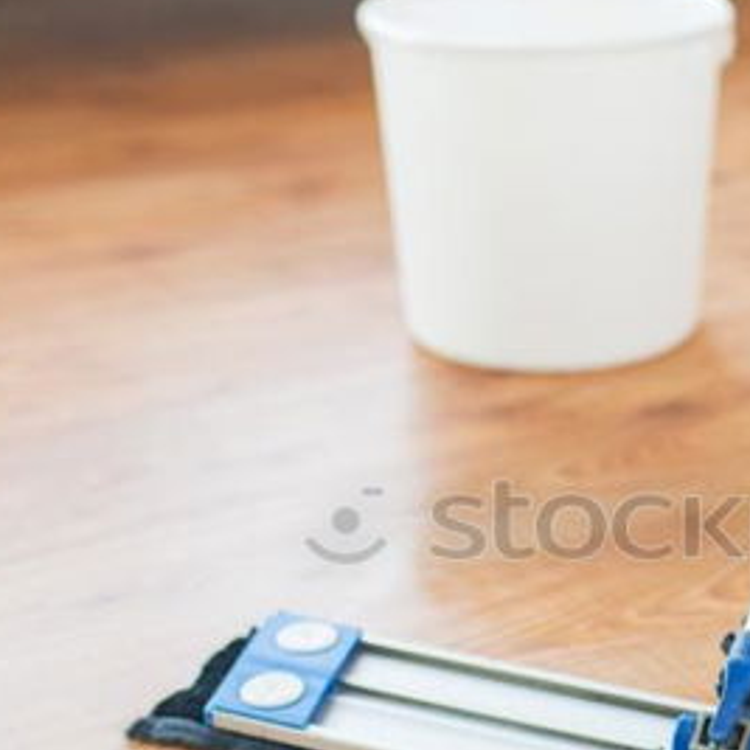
distance between the white plastic bucket located at (549, 161) and the bucket rim located at (442, 37): 0.3 ft
dist the surface at (21, 700) to the surface at (641, 450): 1.5 ft
the white plastic bucket located at (549, 161) distance from viewpoint: 7.0 ft
